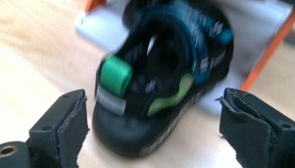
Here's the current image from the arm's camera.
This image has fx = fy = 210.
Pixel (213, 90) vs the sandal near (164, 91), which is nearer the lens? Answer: the sandal near (164, 91)
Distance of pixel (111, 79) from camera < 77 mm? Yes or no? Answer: no
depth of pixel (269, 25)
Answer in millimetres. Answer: 325 mm
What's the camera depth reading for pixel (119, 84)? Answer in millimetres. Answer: 171 mm
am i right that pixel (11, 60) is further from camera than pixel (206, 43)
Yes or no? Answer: yes
